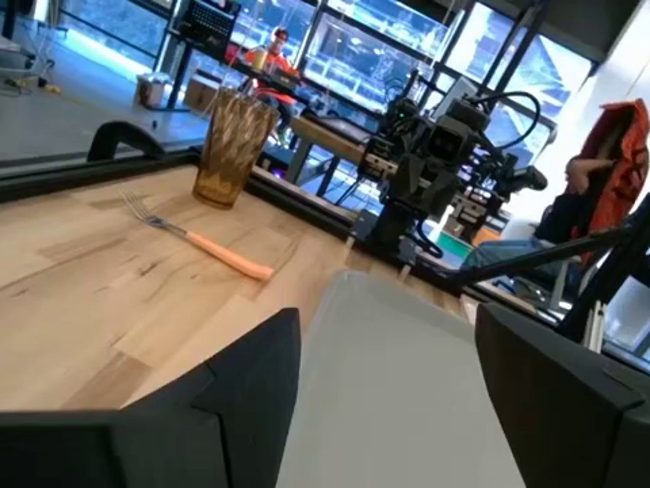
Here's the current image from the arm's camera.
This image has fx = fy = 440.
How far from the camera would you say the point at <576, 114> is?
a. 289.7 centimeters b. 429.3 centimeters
b.
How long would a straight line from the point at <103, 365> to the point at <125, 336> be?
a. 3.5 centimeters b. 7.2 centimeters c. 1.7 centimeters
a.
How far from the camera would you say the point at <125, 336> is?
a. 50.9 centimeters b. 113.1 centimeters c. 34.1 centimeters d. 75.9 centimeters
c.
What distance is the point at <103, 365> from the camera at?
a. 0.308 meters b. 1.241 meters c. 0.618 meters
a.
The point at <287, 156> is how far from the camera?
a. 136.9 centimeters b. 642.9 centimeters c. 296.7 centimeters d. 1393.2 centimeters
c.
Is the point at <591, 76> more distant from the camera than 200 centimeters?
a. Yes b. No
a.
